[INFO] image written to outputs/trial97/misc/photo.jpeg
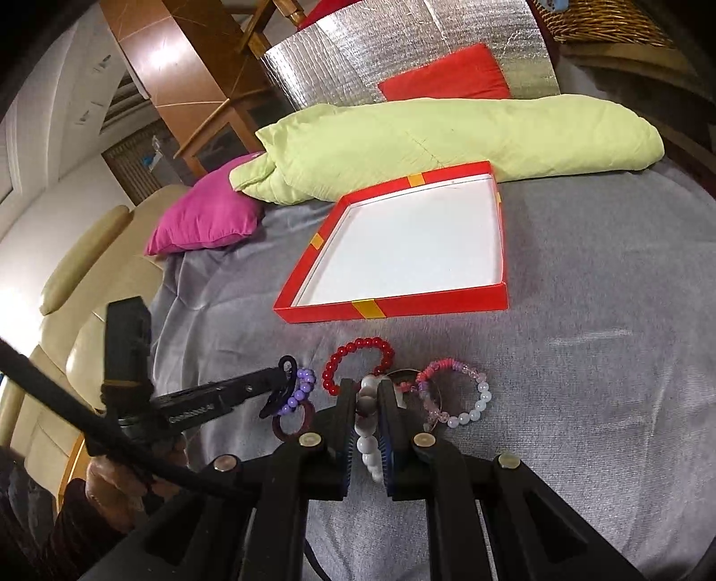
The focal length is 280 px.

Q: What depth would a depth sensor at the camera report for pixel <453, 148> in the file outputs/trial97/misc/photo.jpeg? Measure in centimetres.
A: 34 cm
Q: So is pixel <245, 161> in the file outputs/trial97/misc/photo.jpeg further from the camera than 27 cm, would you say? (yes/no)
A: yes
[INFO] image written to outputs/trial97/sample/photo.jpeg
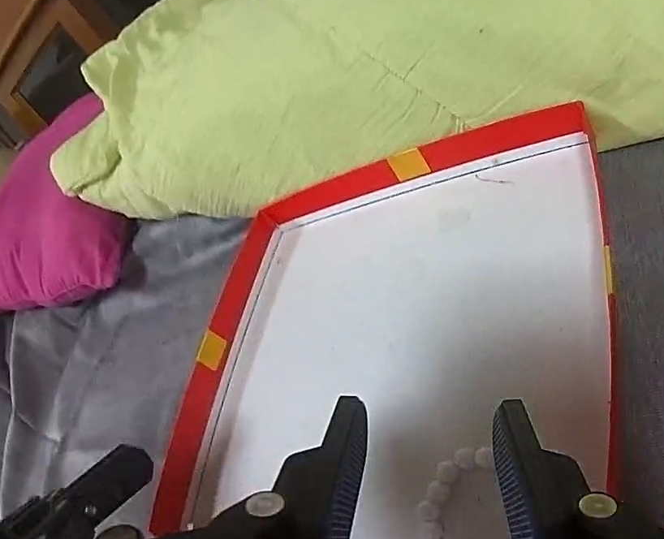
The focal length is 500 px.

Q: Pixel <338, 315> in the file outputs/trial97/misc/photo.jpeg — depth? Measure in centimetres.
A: 29 cm
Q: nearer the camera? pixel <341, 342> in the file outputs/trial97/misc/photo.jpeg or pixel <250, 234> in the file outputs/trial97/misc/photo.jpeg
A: pixel <341, 342> in the file outputs/trial97/misc/photo.jpeg
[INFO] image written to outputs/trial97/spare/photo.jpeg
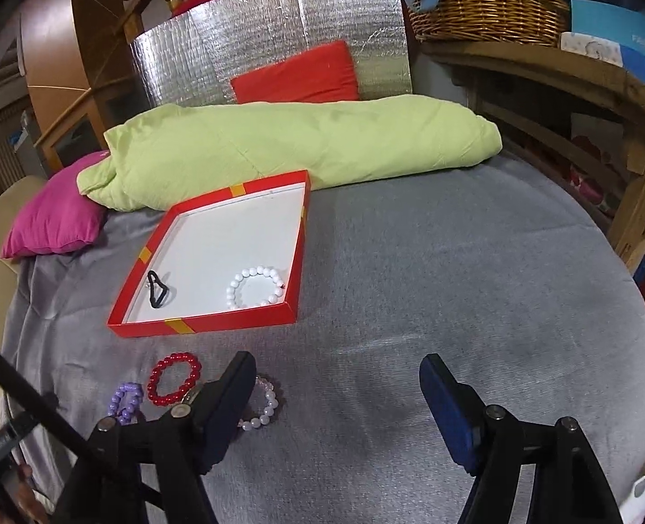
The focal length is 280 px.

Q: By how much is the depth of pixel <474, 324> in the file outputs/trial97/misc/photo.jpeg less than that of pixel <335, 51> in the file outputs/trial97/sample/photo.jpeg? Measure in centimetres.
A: 8 cm
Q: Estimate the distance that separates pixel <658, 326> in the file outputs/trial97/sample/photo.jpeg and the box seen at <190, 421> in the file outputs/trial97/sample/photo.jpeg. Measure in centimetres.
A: 29 cm
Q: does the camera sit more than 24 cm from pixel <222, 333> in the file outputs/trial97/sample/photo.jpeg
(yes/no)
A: yes
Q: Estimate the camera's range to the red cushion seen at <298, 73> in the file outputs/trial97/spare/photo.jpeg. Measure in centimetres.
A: 76 cm
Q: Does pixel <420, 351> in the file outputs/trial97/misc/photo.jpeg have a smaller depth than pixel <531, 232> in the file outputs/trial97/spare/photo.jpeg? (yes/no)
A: yes
